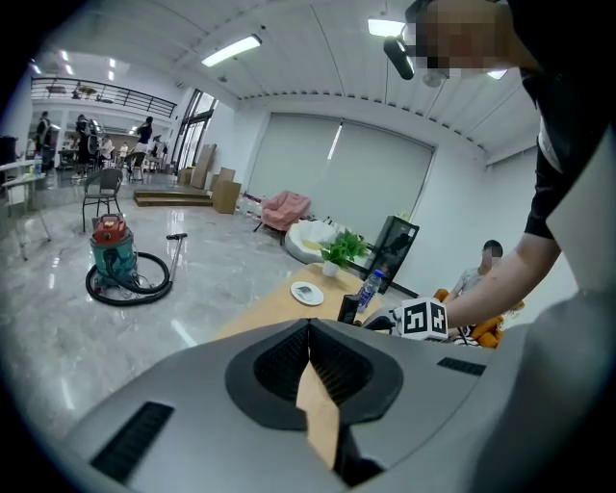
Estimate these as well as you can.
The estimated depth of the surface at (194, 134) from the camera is 377 centimeters.
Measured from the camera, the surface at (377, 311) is 32 centimeters away.
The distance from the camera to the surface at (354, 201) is 246 centimeters.
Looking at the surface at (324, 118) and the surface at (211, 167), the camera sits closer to the surface at (324, 118).
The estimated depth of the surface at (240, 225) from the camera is 252 centimeters.
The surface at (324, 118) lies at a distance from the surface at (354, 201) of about 181 centimeters.
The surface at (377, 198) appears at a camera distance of 231 centimeters.
